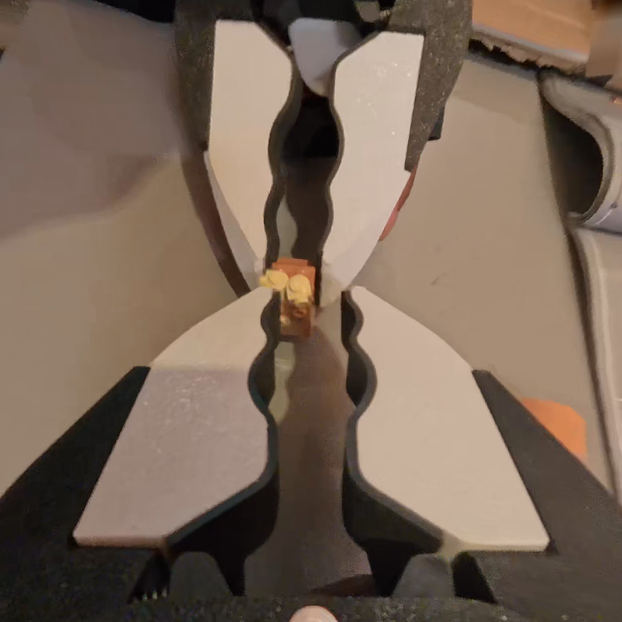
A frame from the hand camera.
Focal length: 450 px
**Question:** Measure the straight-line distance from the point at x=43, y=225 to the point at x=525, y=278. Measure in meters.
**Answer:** 0.223 meters.

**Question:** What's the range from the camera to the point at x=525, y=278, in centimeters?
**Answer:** 22.2 centimeters.

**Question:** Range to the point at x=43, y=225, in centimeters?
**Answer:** 19.6 centimeters.

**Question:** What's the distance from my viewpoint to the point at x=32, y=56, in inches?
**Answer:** 9.5 inches.

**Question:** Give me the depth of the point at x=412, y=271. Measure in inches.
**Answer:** 8.4 inches.

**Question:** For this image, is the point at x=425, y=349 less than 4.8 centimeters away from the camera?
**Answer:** No.

